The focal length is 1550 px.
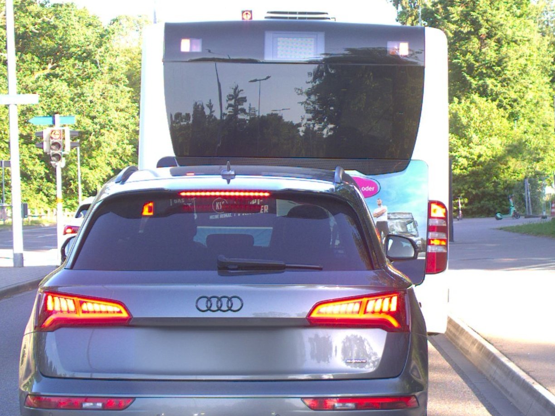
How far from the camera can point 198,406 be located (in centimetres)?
653

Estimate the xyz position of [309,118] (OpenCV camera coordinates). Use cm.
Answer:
(25, -71, 1236)

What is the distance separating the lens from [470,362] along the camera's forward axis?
14.0 m

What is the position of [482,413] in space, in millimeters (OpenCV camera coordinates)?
(1417, 1413, 10713)

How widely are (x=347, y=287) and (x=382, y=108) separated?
5.84 m

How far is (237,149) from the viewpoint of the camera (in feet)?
40.6

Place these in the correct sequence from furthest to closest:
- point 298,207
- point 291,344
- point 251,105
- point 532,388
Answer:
point 251,105, point 532,388, point 298,207, point 291,344

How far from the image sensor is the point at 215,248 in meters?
6.67

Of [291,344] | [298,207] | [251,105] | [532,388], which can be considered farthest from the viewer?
[251,105]

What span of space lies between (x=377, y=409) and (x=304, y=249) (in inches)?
29.6

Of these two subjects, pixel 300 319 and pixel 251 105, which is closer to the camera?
pixel 300 319

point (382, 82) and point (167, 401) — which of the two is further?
point (382, 82)

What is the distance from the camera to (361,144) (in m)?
12.3

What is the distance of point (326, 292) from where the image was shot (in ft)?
21.8

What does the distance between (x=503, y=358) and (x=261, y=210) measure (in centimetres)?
643

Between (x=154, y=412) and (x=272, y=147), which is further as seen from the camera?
(x=272, y=147)

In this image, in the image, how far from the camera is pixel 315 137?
12.3m

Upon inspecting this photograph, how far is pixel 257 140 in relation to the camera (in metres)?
12.4

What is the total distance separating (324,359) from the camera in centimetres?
659

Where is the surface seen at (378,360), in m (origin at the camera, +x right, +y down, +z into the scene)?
(0.43, 0.65, 6.62)

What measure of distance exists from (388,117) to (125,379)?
20.2 feet

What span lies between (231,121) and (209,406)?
6045 millimetres

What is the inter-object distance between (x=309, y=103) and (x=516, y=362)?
8.69 feet
